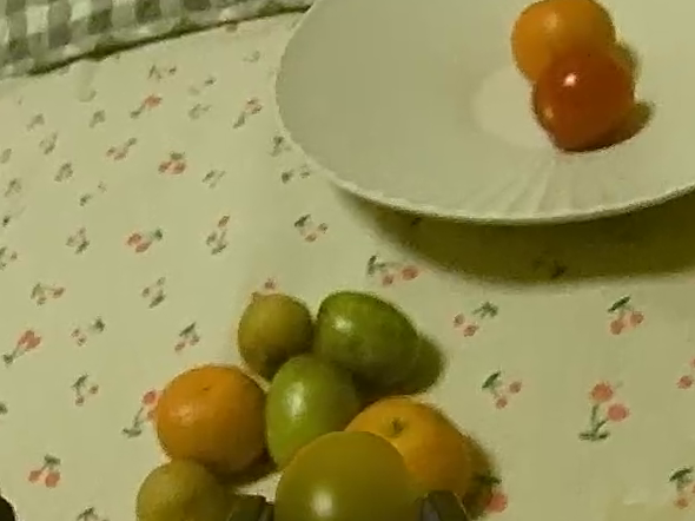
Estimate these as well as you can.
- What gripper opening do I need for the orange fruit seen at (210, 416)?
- Something like 33 mm.
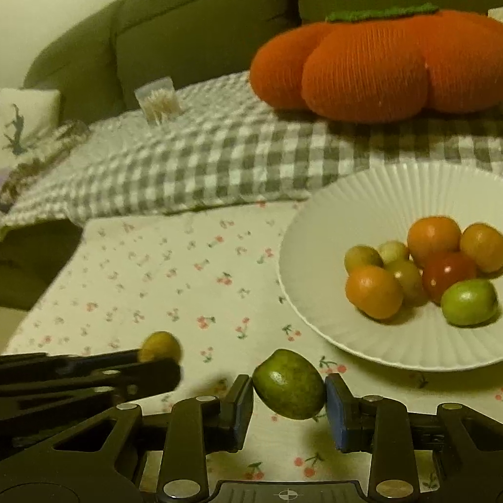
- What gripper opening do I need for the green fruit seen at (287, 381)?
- Something like 28 mm.
